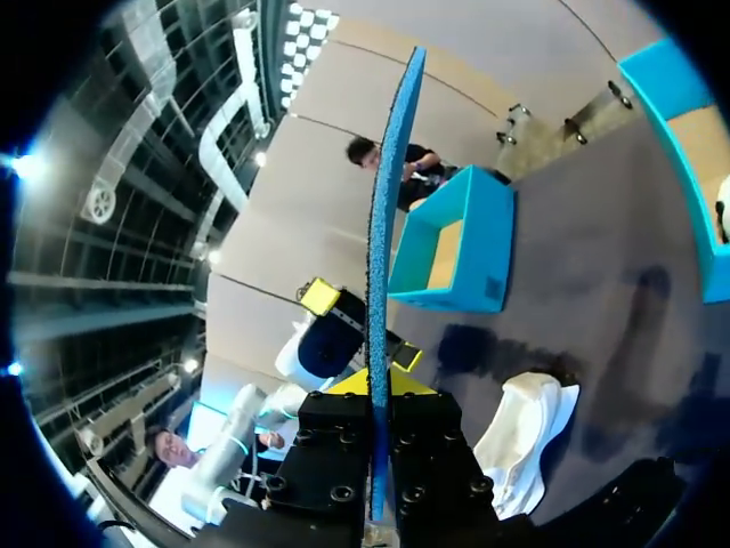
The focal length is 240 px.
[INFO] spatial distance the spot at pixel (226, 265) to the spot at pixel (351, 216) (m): 1.04
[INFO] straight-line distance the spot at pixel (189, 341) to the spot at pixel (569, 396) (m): 7.47
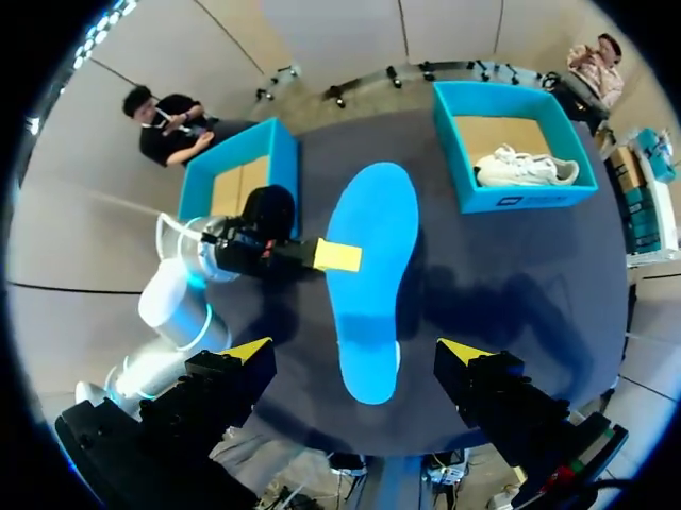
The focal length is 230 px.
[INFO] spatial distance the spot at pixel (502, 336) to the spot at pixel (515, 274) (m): 0.15
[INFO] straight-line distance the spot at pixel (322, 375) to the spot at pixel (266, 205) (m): 0.46
